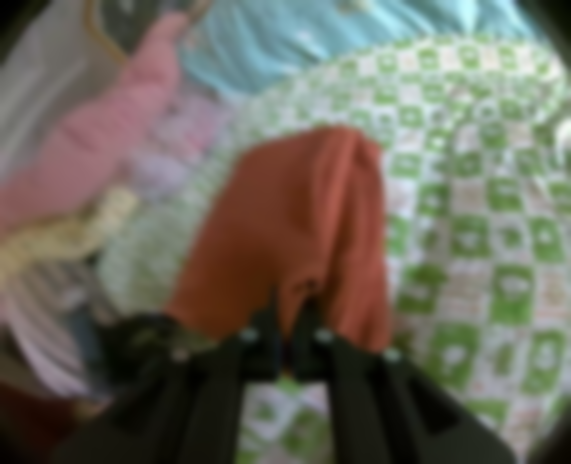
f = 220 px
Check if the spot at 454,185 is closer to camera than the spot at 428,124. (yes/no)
Yes
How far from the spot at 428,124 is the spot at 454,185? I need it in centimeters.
11.3 centimetres
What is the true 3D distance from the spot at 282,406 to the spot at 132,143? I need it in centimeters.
Estimated: 73.5 centimetres.
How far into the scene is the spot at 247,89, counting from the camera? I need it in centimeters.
Looks like 54.2 centimetres.
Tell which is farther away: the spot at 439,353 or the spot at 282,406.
The spot at 282,406, I'd say.
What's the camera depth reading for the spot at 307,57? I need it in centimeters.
Roughly 38.3 centimetres.
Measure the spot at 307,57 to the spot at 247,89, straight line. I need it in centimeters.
It comes to 22.9 centimetres.
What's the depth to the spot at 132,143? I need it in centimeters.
The camera is 51.9 centimetres from the spot at 132,143.
